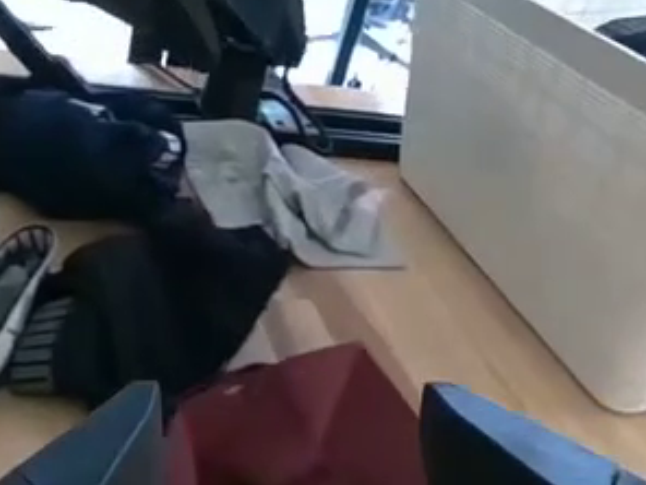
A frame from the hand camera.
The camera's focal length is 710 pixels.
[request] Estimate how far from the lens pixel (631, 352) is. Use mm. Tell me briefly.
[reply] 461 mm, roughly.
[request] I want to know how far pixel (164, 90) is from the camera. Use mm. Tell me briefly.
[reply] The depth is 705 mm.
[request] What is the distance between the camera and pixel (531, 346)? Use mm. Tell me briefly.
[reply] It's roughly 535 mm from the lens.
